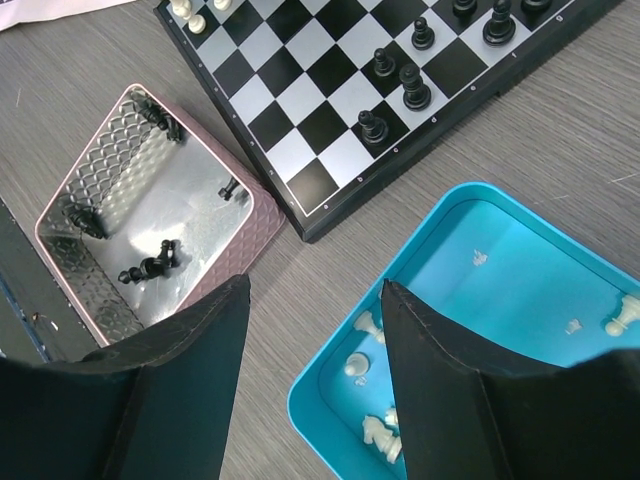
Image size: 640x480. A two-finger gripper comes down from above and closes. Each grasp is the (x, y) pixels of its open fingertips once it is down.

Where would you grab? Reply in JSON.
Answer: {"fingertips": [[143, 245], [187, 281]]}

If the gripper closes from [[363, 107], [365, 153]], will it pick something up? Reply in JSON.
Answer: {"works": true}

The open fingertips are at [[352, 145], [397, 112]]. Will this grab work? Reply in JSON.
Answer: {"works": true}

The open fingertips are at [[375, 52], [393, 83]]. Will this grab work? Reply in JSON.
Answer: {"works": true}

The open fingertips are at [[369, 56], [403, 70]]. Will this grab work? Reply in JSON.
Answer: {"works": true}

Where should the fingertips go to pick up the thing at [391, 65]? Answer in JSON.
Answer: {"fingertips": [[362, 82], [407, 49]]}

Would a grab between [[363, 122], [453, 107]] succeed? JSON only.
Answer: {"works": false, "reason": "blocked"}

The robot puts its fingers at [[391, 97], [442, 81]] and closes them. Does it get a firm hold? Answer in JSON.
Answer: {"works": true}

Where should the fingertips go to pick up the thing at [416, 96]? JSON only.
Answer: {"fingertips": [[407, 55], [424, 135]]}

